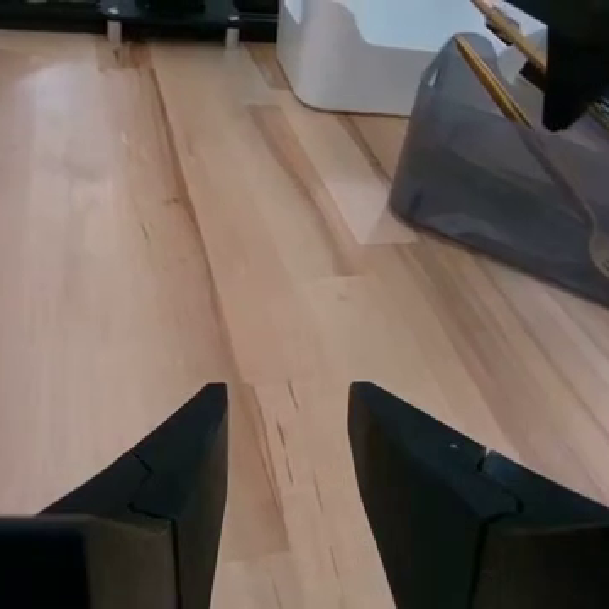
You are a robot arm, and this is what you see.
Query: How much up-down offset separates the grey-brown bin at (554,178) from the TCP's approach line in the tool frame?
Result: 0.019 m up.
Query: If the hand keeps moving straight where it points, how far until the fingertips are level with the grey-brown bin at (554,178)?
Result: 0.193 m.
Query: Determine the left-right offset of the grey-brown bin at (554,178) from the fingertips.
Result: 0.149 m to the right.
